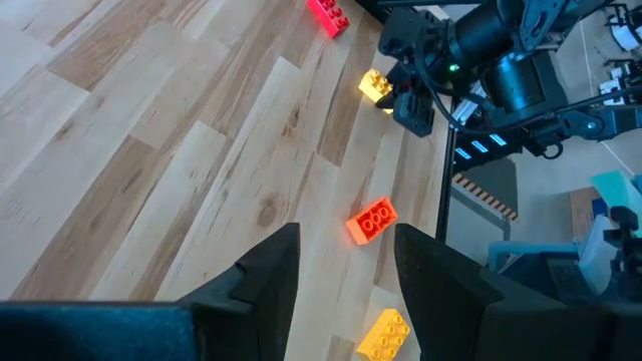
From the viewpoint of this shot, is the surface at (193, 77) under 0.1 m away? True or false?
False.
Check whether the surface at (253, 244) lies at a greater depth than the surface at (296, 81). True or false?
False.
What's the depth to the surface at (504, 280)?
About 0.069 m.
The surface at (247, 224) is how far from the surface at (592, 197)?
About 3.082 m.
